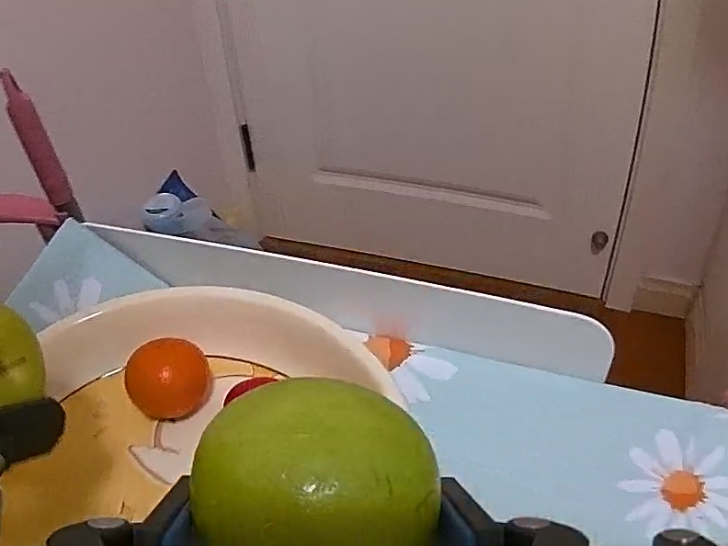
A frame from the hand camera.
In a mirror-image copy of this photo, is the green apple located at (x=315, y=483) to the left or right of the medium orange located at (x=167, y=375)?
left

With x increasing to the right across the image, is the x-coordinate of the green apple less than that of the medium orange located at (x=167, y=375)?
no

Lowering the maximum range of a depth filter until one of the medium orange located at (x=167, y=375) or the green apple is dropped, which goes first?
the medium orange

